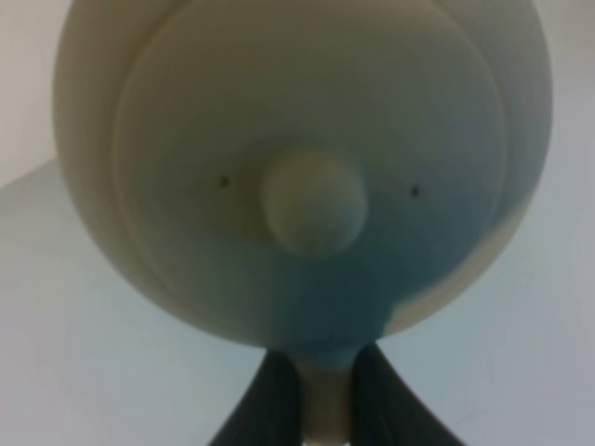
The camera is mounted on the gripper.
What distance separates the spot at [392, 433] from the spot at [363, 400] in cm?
About 1.2 centimetres
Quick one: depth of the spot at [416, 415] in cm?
About 8.6 centimetres
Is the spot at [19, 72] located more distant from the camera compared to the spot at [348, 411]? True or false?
True
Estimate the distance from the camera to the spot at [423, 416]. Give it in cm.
About 8.6 centimetres
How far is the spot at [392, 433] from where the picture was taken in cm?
About 8.1 centimetres
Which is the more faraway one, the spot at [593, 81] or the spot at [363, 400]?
The spot at [593, 81]
